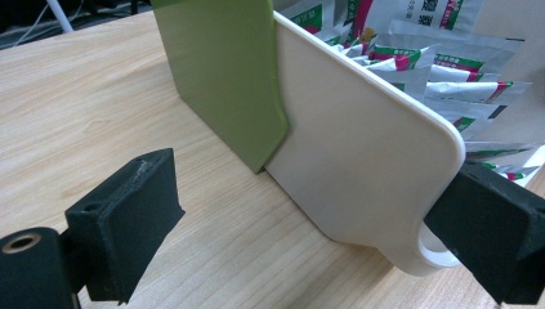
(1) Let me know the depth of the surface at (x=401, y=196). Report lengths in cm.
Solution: 8.8cm.
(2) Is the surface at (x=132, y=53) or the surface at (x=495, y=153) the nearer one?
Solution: The surface at (x=495, y=153).
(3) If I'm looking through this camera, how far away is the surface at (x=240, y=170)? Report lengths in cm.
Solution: 20.2cm.
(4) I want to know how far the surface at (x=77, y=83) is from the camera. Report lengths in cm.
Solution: 26.9cm.
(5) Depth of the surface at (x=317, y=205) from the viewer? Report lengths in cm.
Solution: 15.5cm.
